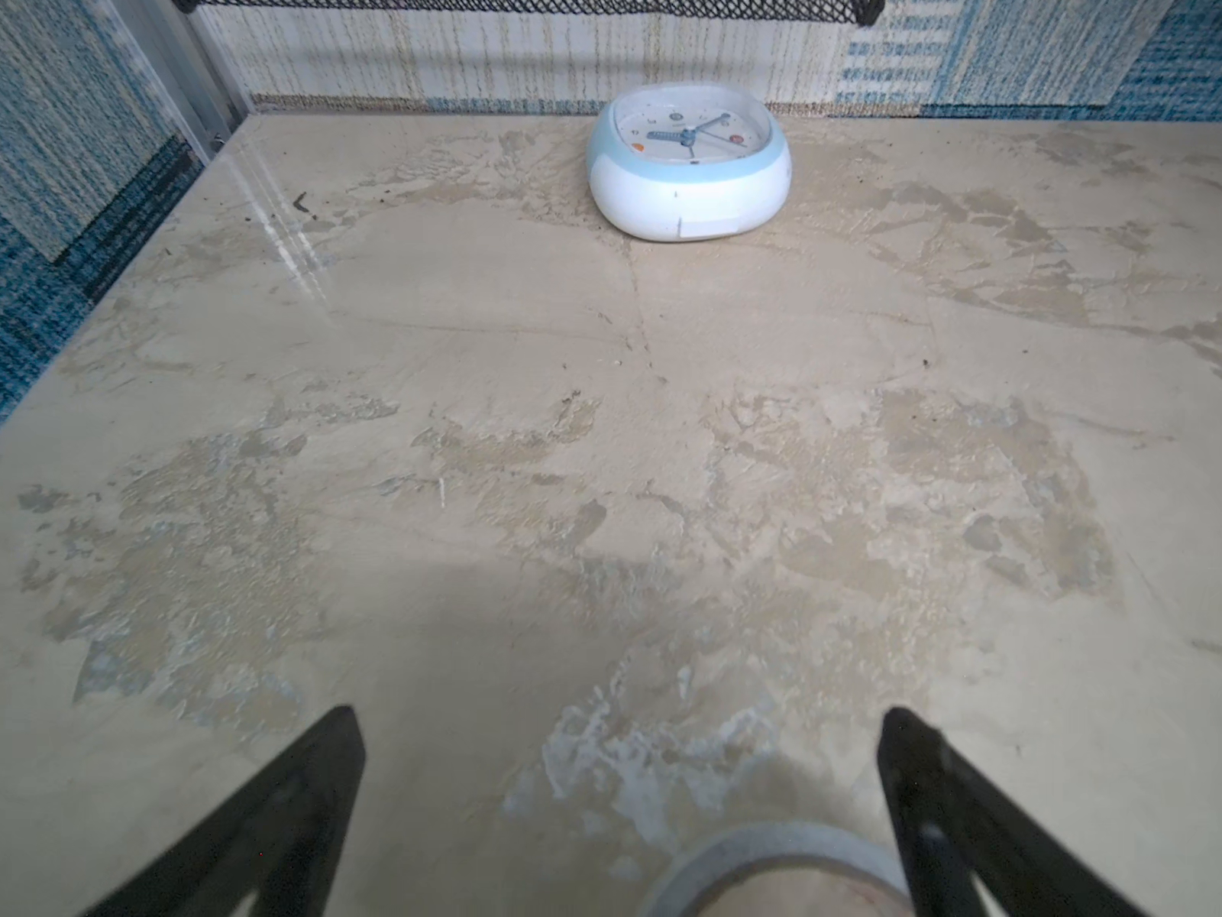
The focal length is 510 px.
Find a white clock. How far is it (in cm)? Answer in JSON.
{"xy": [687, 170], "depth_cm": 24.6}
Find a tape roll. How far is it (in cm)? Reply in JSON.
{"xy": [771, 857], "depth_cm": 12.0}
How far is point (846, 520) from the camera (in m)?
0.18
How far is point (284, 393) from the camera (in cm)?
21.7
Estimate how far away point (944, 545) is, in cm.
17.9
